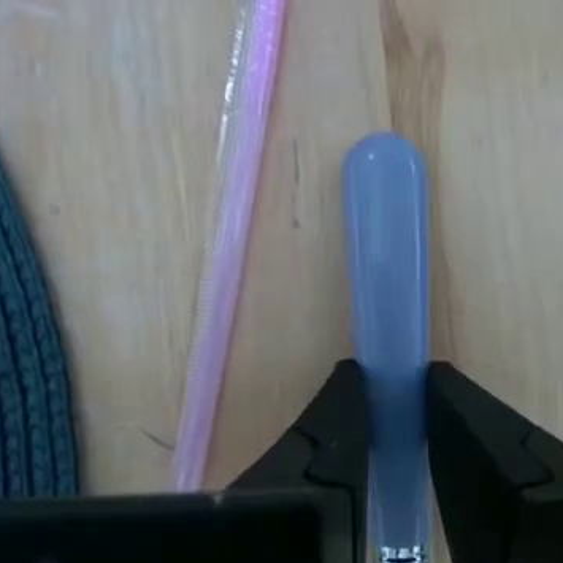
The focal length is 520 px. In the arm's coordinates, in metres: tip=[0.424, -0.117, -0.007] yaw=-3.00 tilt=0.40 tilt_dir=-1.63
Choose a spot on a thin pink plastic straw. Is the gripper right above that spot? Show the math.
Thin pink plastic straw: at (229, 252)
Where the gripper would land: (391, 380)
Offset right in the picture ≈ -0.033 m
Offset up in the picture ≈ 0.026 m
Picture right, in the arm's axes = (cos(yaw), sin(yaw)) = (cos(-3.00), sin(-3.00)) = (-0.990, -0.141)
Picture up, in the arm's axes = (-sin(yaw), cos(yaw)) = (0.141, -0.990)
Move = offset right × picture right + offset up × picture up = -0.033 × (-0.990, -0.141) + 0.026 × (0.141, -0.990) = (0.036, -0.021) m
Target = tip + move = (0.424, -0.117) + (0.036, -0.021) = (0.460, -0.138) m
Length of the move = √(0.036² + (-0.021)²) = 0.042 m
Lined up (within 0.02 m)? 0.042 ≥ 0.02, so no
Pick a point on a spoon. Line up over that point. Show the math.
Spoon: at (386, 252)
Where the gripper would land: (391, 380)
Offset right in the picture ≈ -0.005 m
Offset up in the picture ≈ 0.025 m
Picture right, in the arm's axes = (cos(yaw), sin(yaw)) = (cos(-3.00), sin(-3.00)) = (-0.990, -0.141)
Picture up, in the arm's axes = (-sin(yaw), cos(yaw)) = (0.141, -0.990)
Move = offset right × picture right + offset up × picture up = -0.005 × (-0.990, -0.141) + 0.025 × (0.141, -0.990) = (0.008, -0.024) m
Target = tip + move = (0.424, -0.117) + (0.008, -0.024) = (0.432, -0.141) m
Length of the move = √(0.008² + (-0.024)²) = 0.025 m
Lined up already (within 0.02 m)? 0.025 ≥ 0.02, so no
